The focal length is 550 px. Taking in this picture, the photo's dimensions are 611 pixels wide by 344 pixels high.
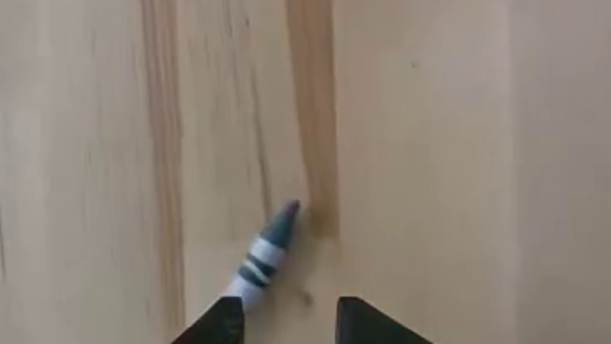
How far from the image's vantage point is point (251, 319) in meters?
0.145

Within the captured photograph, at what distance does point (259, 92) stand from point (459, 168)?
0.182ft

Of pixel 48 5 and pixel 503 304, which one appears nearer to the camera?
pixel 503 304

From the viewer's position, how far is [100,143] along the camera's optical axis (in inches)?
6.08

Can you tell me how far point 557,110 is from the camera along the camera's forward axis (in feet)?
0.468

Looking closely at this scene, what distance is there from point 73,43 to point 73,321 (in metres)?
0.081

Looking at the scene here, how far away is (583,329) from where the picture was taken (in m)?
0.137

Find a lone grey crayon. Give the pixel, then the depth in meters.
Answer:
[271,244], 0.142 meters

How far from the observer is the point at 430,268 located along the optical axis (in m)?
0.142

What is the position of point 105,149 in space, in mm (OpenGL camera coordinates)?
(-58, 6, -154)

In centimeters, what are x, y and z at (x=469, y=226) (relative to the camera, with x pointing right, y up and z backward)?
(4.1, -1.4, -14.2)

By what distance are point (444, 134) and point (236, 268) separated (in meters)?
0.064

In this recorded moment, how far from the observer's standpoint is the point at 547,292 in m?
0.138

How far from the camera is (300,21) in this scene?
0.152 metres

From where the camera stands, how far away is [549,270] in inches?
5.46
